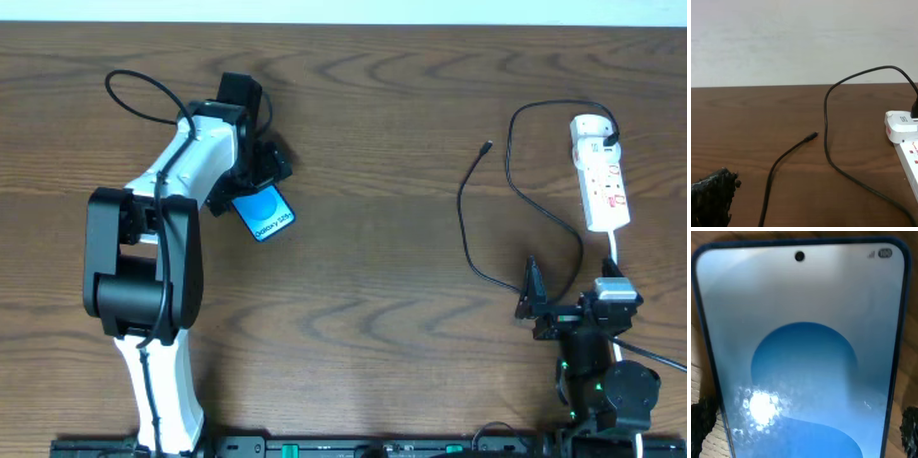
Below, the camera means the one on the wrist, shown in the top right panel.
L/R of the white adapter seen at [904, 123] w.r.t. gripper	right
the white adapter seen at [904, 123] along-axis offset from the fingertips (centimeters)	22.5
